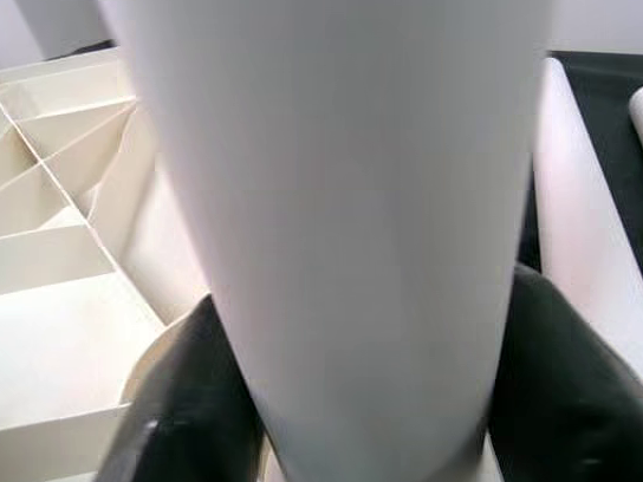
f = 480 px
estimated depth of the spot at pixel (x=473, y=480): 7 centimeters.
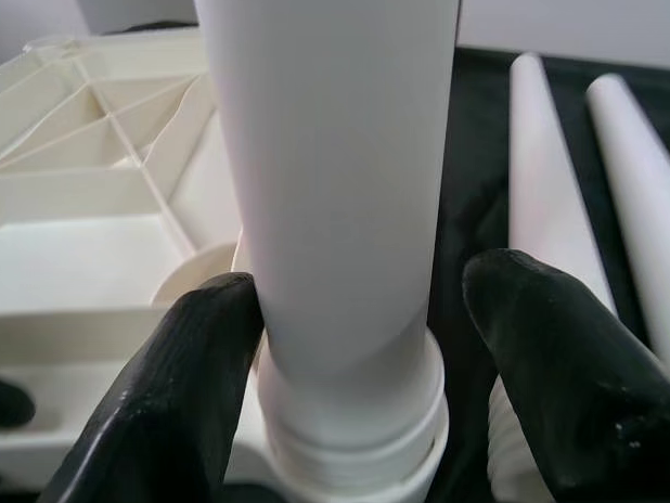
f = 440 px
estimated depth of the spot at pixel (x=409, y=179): 7 centimeters.
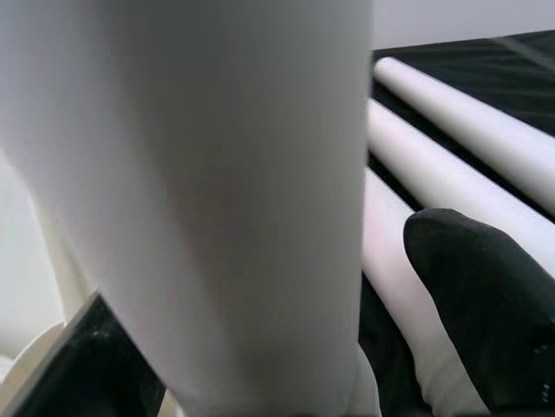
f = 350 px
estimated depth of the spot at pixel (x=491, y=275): 7 centimeters.
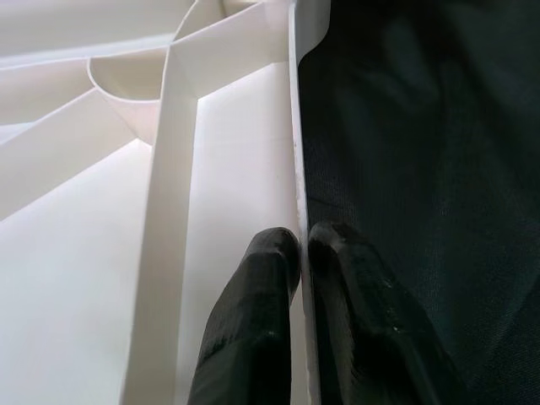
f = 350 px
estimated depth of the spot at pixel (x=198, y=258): 16 centimeters.
